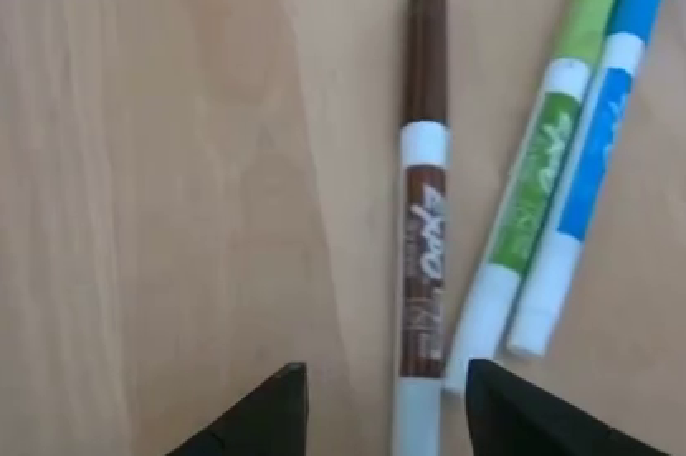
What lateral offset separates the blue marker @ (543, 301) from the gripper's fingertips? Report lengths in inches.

Right 1.5 inches.

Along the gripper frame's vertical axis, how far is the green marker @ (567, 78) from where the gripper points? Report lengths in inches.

Up 2.3 inches.

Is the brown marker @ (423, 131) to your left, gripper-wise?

No.

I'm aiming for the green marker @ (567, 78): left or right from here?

Right.

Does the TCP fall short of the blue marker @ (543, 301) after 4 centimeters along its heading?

No.

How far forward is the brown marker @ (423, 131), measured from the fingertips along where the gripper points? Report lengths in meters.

Approx. 0.037 meters.

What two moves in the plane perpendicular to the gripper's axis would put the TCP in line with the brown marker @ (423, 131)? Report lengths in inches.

Right 0.5 inches; up 1.8 inches.

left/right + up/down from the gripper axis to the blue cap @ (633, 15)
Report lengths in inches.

Right 2.7 inches; up 2.9 inches.

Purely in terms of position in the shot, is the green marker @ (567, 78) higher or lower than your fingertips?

Higher.

